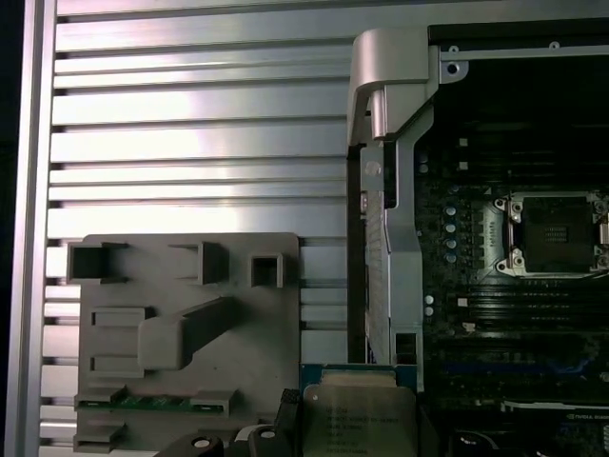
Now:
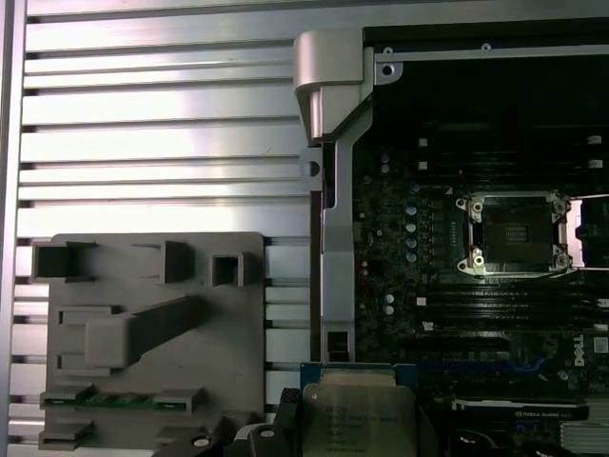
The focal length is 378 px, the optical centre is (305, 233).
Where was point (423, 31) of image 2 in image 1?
[490, 29]
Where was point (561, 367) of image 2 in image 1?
[603, 369]
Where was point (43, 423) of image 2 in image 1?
[75, 425]
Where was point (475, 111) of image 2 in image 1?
[519, 111]
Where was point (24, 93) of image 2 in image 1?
[54, 93]
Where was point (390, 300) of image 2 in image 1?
[430, 301]
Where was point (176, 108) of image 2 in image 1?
[204, 108]
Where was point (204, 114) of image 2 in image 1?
[236, 114]
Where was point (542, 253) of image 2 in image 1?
[583, 254]
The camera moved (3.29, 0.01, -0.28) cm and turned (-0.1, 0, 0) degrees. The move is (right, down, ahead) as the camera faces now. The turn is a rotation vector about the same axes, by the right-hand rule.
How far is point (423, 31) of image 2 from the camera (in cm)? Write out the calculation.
Match in image 1: (490, 29)
Lens distortion: small
Without the rotation = (490, 29) rotated by (0.1, 0, 0) degrees = (490, 28)
Parallax in x = 490 - 423 = 67 px
Pixels from centre = 490 - 305 = 185 px
Depth = (focal length * move right - pixels from centre * move ahead) / parallax = (378 * 3.29 - 185 * (-0.28)) / 67 = (1243.62 - (-51.8)) / 67 = 1295.42 / 67 = 19.3 cm
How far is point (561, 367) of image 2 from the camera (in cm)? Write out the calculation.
Match in image 1: (603, 369)
Lens distortion: small
Without the rotation = (603, 369) rotated by (0.1, 0, 0) degrees = (603, 368)
Parallax in x = 603 - 561 = 42 px
Pixels from centre = 603 - 305 = 298 px
Depth = (focal length * move right - pixels from centre * move ahead) / parallax = (378 * 3.29 - 298 * (-0.28)) / 42 = (1243.62 - (-83.44)) / 42 = 1327.06 / 42 = 31.6 cm
